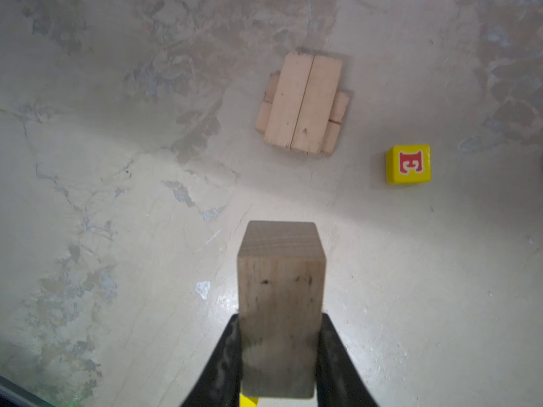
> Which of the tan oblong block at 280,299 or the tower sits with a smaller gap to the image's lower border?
The tan oblong block.
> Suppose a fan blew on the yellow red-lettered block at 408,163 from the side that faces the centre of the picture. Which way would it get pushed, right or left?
Right.
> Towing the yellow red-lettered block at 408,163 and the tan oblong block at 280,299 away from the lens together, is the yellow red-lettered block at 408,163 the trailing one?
No.
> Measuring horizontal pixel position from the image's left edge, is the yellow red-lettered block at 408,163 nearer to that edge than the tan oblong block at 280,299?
No.
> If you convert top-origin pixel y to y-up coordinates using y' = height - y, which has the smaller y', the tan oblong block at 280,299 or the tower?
The tan oblong block.
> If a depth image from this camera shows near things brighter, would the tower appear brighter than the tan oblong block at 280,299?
No.
